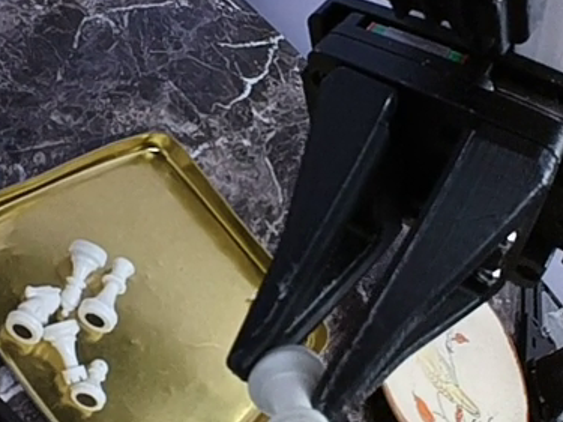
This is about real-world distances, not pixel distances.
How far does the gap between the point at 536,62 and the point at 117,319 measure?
219 mm

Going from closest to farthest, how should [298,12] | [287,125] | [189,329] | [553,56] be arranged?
1. [553,56]
2. [189,329]
3. [287,125]
4. [298,12]

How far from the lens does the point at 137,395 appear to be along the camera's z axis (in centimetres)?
23.3

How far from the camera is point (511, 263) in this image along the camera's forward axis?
0.438ft

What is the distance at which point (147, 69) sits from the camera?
1.218 ft

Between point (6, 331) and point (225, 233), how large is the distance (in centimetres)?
15.7

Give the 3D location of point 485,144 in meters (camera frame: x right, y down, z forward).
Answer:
(0.046, -0.014, 0.108)

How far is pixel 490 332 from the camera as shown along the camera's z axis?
440 millimetres

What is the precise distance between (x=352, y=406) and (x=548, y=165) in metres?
0.069

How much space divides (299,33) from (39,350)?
0.485 m

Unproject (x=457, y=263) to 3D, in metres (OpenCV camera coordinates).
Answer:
(0.037, 0.011, 0.105)

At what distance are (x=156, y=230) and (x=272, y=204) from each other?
4.30 inches

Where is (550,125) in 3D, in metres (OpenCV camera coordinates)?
(0.062, -0.019, 0.107)

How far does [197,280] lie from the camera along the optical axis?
295mm

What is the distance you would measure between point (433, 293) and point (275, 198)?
283mm

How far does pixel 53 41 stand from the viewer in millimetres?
322

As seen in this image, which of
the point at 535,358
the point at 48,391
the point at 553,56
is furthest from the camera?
the point at 535,358

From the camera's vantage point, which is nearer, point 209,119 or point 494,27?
point 494,27

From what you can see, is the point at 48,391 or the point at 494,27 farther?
the point at 48,391

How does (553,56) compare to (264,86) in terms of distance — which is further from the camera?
(264,86)

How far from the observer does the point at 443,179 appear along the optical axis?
111mm

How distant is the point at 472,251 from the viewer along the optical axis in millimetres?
105

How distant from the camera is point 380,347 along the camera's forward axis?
10.6 centimetres
